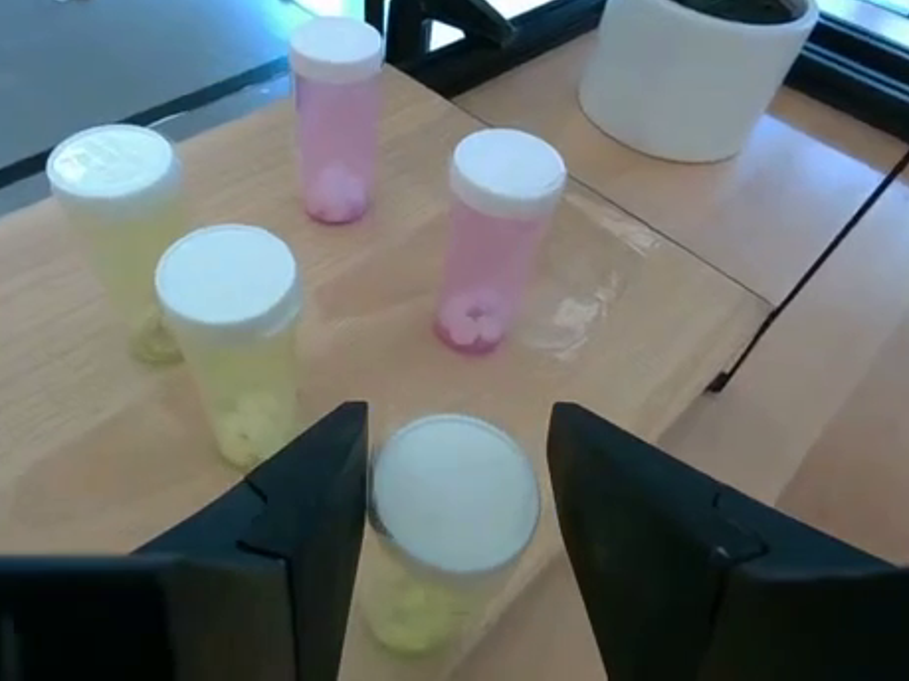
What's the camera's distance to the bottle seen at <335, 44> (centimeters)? 17.8 cm
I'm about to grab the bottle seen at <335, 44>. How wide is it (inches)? 1.0 in
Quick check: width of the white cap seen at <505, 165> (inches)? 1.1 in
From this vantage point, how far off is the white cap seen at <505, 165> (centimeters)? 14.9 cm
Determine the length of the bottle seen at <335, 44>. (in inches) 2.5 in
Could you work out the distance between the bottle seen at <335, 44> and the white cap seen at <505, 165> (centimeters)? 6.6 cm
